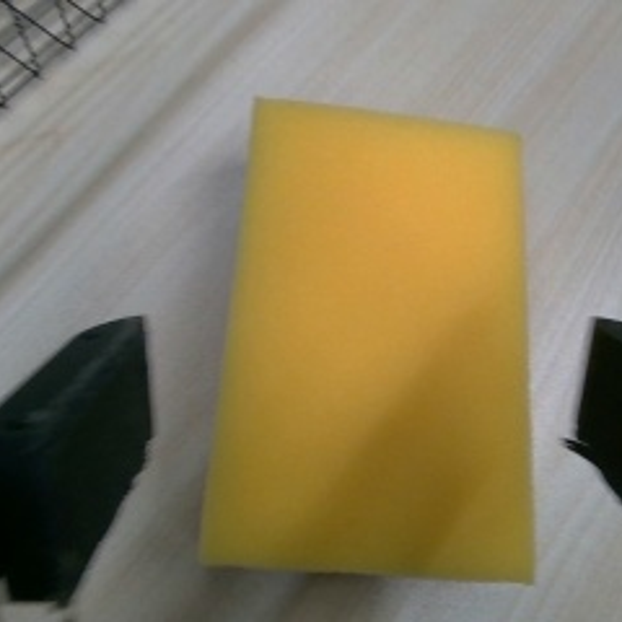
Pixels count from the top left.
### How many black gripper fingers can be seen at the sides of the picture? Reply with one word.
Two

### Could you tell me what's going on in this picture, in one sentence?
A yellow rectangular sponge lies on a pale wood-grain surface between two dark gripper fingers, with a bit of black wire mesh in the top left corner.

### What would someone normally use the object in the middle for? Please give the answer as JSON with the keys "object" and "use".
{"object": "sponge", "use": "wiping and cleaning surfaces or dishes"}

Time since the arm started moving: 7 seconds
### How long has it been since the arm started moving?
7 seconds

